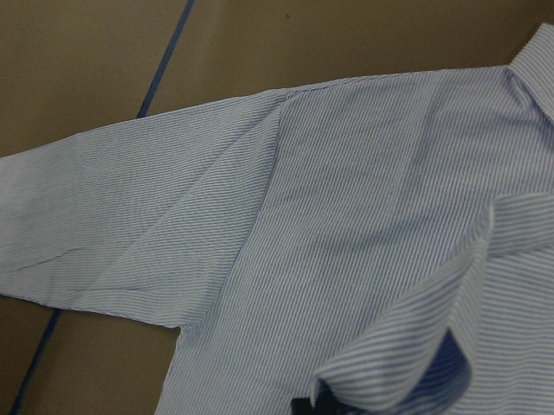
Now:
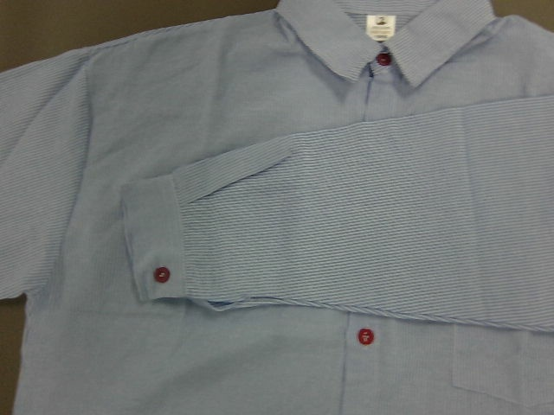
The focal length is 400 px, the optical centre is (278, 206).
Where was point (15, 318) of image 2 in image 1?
[165, 347]
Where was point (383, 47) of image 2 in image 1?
out of view
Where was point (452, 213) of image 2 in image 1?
out of view
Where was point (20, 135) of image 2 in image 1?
[207, 166]
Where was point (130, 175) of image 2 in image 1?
[302, 229]
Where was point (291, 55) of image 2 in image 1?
[519, 123]
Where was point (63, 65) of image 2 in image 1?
[260, 104]
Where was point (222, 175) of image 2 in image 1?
[406, 252]
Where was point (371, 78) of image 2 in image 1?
out of view
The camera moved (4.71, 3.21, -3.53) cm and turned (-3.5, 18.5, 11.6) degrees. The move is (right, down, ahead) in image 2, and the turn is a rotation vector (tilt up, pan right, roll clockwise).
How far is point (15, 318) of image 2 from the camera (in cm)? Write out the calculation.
Match in image 1: (165, 347)
Lens distortion: small
Corrected for the turn = (165, 347) rotated by (3.5, -18.5, -11.6) degrees = (46, 375)
Parallax in y = 375 − 318 = 57 px
Pixels from centre = 375 − 206 = 169 px
Depth = (focal length × move down − pixels from centre × move ahead) / parallax = (400 × 3.21 − 169 × (-3.53)) / 57 = (1284 − (-596.57)) / 57 = 1880.57 / 57 = 33.0 cm
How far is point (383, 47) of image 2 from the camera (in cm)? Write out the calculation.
Match in image 1: out of view, so can't triangulate
Depth by eye ≈ 36.0 cm
